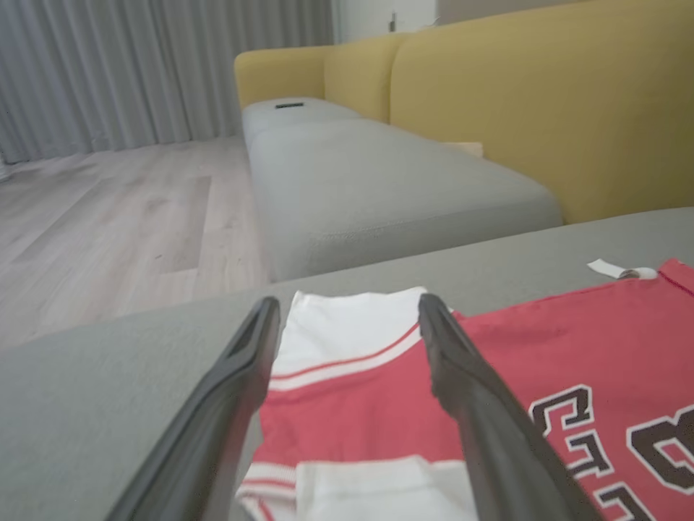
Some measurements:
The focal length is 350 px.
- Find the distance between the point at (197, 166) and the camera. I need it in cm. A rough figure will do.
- 247 cm
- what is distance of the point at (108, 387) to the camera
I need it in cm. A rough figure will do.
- 27 cm
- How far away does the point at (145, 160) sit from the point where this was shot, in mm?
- 2726 mm
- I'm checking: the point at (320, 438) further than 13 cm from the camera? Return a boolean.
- true
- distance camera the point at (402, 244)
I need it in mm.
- 618 mm
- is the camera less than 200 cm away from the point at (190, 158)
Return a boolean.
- false
